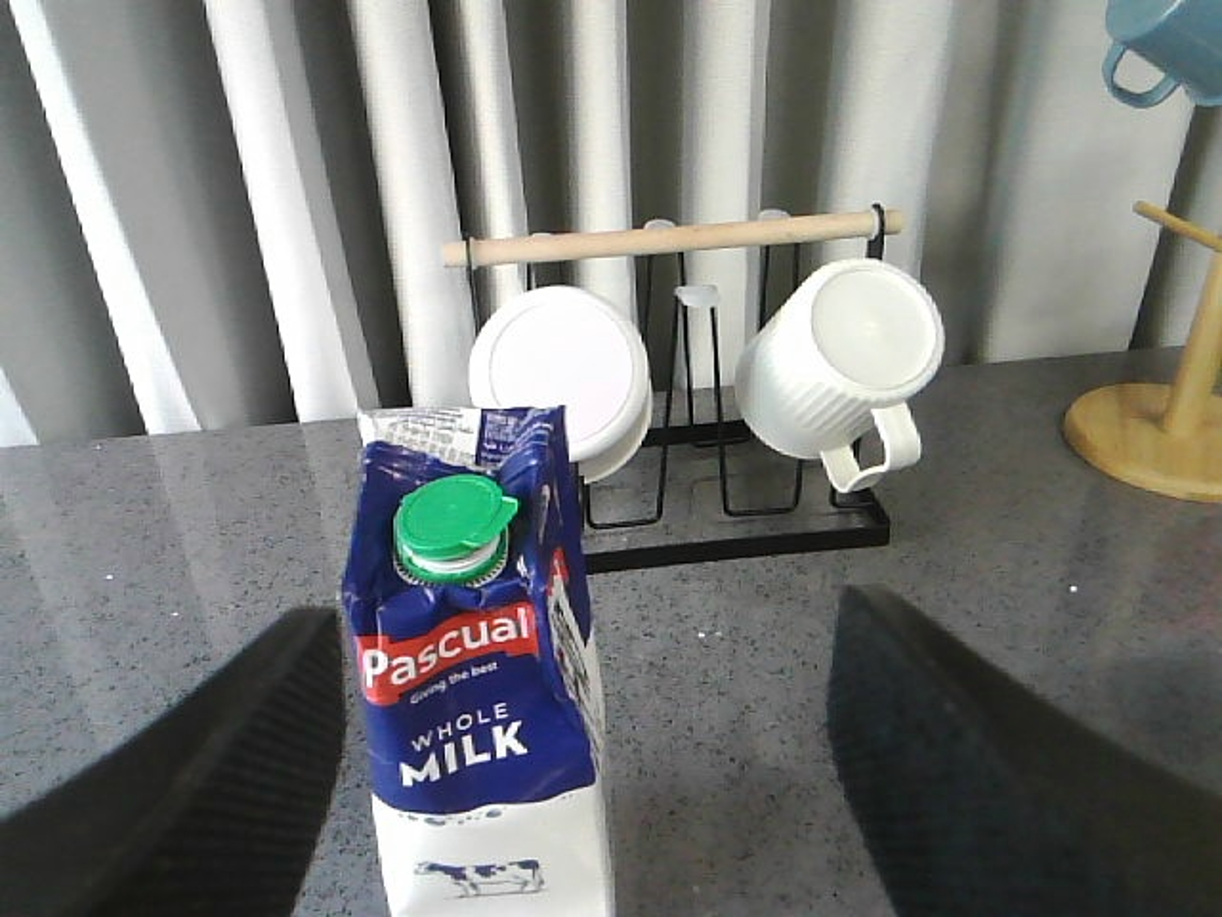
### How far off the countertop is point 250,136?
It's 8.2 in up.

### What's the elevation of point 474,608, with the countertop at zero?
Its height is 6.9 in.

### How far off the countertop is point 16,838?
Its height is 11.3 in.

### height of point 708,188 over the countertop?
It's 6.2 in up.

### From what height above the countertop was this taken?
The camera is at 13.6 in.

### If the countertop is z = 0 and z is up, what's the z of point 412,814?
It's 4.4 in up.

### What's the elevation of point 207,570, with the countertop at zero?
It's 0.0 in up.

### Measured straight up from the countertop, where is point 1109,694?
Its height is 0.0 in.

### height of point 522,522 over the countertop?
Its height is 7.5 in.

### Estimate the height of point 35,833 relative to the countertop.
Its height is 11.3 in.

